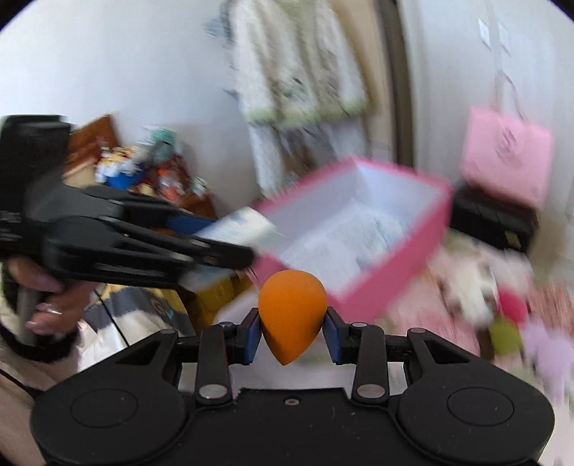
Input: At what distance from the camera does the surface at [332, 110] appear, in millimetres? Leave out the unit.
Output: 1002
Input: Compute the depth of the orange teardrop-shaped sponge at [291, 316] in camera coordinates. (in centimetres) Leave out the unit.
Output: 12.3
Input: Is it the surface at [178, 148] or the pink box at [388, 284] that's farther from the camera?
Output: surface at [178, 148]
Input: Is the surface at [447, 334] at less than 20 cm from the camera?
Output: No.
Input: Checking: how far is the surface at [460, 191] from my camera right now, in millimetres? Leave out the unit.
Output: 776
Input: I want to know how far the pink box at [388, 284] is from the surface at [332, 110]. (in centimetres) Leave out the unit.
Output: 96.0
